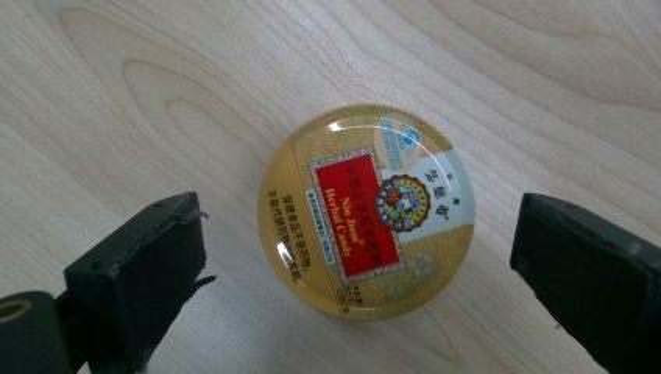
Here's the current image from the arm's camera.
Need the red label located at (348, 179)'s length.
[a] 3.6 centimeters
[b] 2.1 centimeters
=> [a] 3.6 centimeters
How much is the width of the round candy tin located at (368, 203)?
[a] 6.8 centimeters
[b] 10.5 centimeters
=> [a] 6.8 centimeters
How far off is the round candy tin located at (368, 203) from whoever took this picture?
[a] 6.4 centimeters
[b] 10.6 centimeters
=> [b] 10.6 centimeters
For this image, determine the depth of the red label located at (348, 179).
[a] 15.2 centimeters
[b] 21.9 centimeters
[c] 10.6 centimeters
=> [c] 10.6 centimeters
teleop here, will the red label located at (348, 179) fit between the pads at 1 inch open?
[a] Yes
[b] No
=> [a] Yes
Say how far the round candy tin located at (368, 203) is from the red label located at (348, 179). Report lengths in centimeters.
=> 1.0 centimeters
